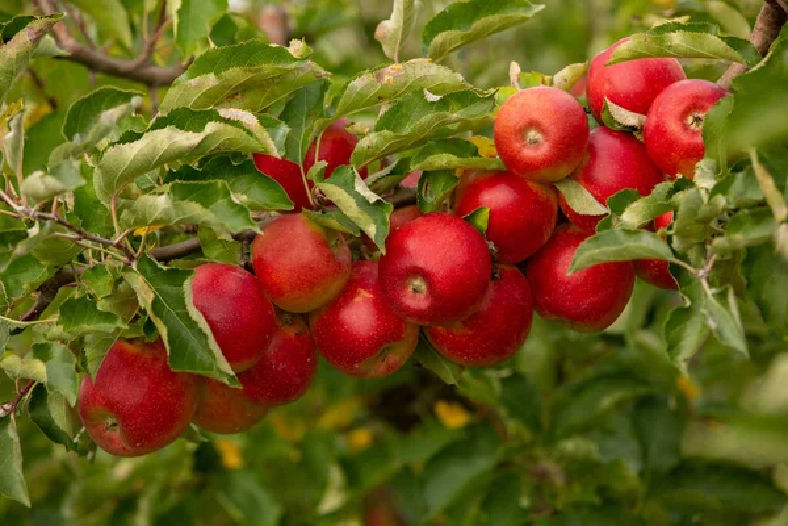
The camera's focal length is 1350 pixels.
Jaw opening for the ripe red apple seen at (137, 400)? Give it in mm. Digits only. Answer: 65
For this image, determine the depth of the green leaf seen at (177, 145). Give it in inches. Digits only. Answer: 30.4
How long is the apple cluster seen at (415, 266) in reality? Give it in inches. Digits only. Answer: 17.7
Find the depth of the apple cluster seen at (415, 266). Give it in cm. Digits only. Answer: 82.6
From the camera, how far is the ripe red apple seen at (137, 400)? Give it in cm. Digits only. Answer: 83.3
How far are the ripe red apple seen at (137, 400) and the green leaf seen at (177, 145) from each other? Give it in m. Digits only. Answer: 0.167
